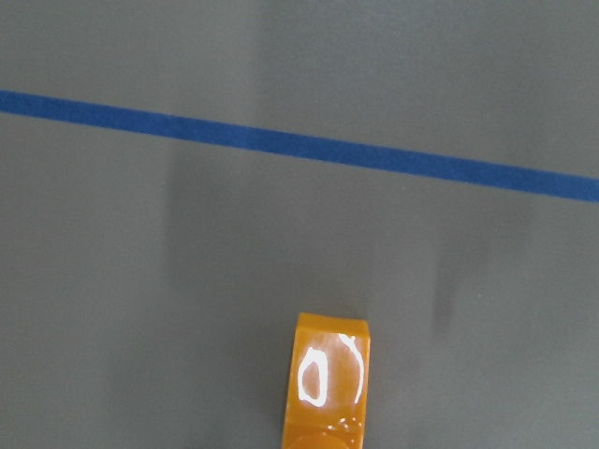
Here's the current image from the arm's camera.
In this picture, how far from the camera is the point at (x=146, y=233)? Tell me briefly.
In camera coordinates, the point at (x=146, y=233) has a depth of 199 mm.

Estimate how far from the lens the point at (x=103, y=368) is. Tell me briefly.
In this image, the depth of the point at (x=103, y=368) is roughly 208 mm.

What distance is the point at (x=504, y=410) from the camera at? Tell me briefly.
The distance between the lens and the point at (x=504, y=410) is 197 mm.

